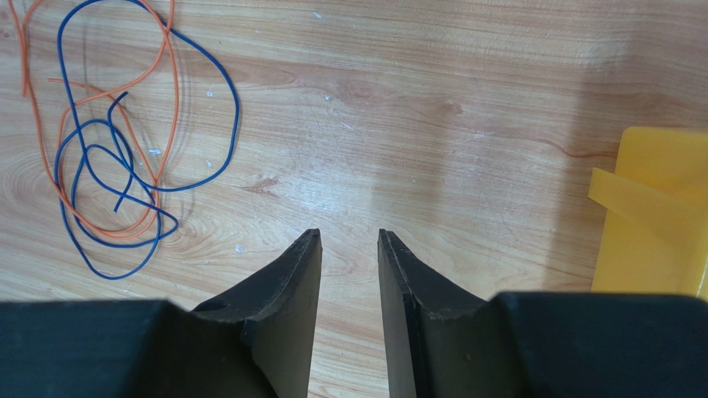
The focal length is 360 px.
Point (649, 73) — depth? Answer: 6.0 in.
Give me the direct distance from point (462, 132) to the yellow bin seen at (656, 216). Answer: approx 3.3 in
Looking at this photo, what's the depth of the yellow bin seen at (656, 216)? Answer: I'd estimate 4.5 in.
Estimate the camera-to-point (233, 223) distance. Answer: The depth is 8.6 in.
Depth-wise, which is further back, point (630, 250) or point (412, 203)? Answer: Point (412, 203), by depth.
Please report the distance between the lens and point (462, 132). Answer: 6.9 in from the camera.
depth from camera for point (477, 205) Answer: Maybe 7.2 in.
